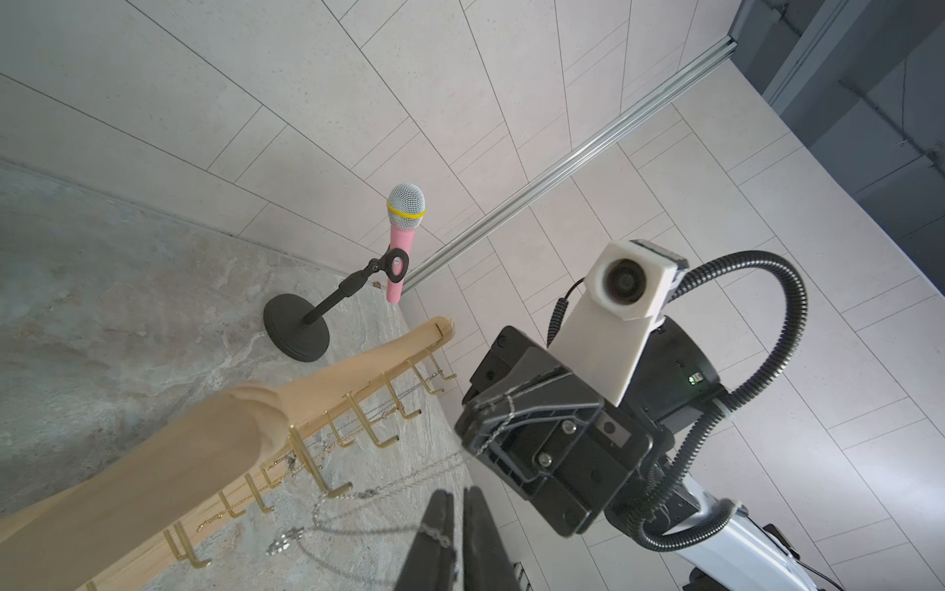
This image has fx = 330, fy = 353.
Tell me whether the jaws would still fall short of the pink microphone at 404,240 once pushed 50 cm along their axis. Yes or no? no
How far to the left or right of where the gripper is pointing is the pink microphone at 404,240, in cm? left: 7.5 cm
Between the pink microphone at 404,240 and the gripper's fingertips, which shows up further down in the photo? the gripper's fingertips
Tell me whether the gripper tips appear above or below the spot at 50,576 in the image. above
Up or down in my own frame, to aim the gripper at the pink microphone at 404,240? down
